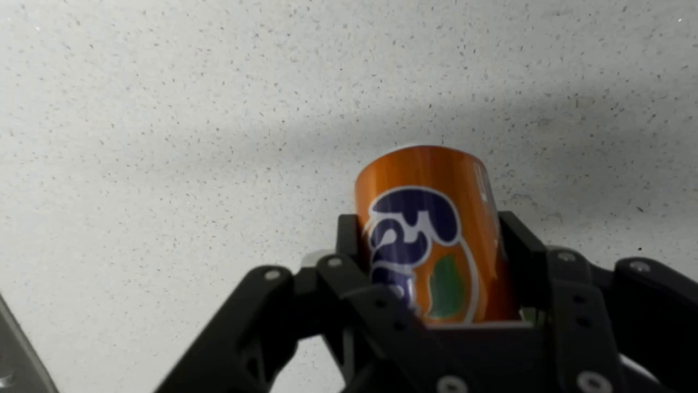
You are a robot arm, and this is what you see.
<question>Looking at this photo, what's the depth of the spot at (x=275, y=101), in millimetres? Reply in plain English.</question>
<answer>The spot at (x=275, y=101) is at a depth of 299 millimetres.</answer>
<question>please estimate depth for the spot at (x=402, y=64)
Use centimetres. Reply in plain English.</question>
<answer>The spot at (x=402, y=64) is at a depth of 27.7 centimetres.</answer>
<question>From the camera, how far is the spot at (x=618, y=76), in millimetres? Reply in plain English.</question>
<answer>Along the camera's viewing axis, the spot at (x=618, y=76) is 265 millimetres out.</answer>
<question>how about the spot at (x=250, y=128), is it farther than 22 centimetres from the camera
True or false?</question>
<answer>True</answer>
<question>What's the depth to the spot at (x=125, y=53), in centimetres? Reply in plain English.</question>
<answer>Measured from the camera, the spot at (x=125, y=53) is 29.6 centimetres away.</answer>
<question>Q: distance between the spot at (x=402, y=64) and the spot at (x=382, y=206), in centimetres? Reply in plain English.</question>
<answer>The spot at (x=382, y=206) lies at a distance from the spot at (x=402, y=64) of about 16.2 centimetres.</answer>
